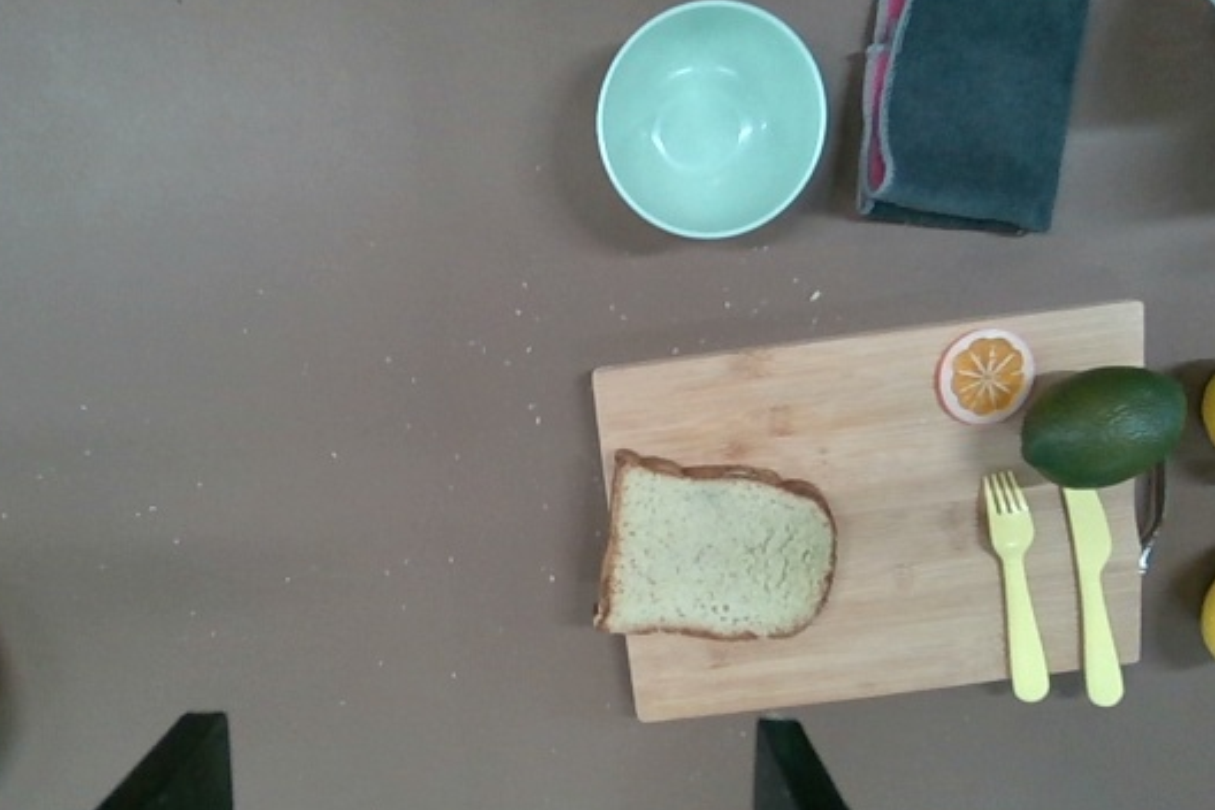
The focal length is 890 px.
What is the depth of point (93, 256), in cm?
54.1
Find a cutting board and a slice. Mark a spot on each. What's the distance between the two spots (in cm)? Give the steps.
Cutting board: at (838, 413), depth ≈ 54.0 cm
Slice: at (721, 551), depth ≈ 54.6 cm
Difference in the image plane ≈ 11.0 cm
Depth difference = 54.6 - 54.0 = 0.6 cm
Distance = √(difference in the image plane² + depth difference²) = √(11.0² + 0.6²) = 11.0 cm
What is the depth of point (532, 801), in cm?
62.1
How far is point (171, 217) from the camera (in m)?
0.54
